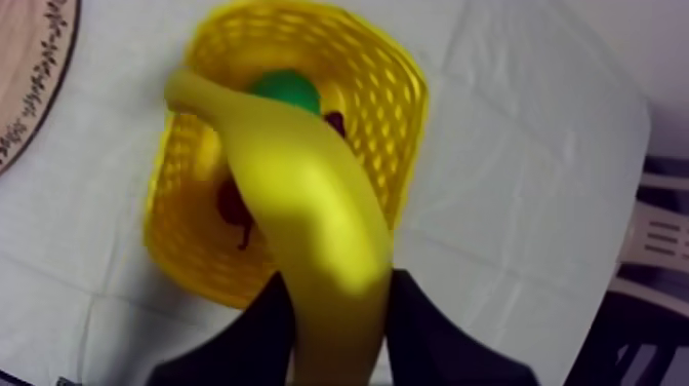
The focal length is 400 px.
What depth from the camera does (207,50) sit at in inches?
9.69

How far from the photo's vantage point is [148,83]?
0.983 ft

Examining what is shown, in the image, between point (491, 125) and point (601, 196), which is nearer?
point (491, 125)

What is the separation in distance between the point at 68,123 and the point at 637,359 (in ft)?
4.819

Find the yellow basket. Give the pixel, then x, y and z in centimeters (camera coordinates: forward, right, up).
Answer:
[190,257], at (26.6, -11.8, -4.5)

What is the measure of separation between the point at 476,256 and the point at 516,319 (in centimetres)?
13.2

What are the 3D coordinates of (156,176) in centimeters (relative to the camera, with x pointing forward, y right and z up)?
(21.8, -11.9, 1.1)

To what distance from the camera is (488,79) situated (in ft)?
1.364

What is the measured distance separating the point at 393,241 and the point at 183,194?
0.211 m

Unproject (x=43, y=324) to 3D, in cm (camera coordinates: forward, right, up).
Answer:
(28.6, -30.4, -12.7)

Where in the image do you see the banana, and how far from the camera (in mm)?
(296, 185), 99 mm

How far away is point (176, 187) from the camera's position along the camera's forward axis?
0.904ft

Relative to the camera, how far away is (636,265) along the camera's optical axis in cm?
102.9

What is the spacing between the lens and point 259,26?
0.883 ft

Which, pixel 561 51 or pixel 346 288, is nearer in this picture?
pixel 346 288

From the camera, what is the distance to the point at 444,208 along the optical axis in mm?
418

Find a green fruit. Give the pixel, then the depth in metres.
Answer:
(290, 90), 0.289 metres

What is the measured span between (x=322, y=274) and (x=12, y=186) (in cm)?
34.2

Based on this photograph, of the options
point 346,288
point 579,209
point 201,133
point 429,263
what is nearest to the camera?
point 346,288

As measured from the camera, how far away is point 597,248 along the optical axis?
53.5cm
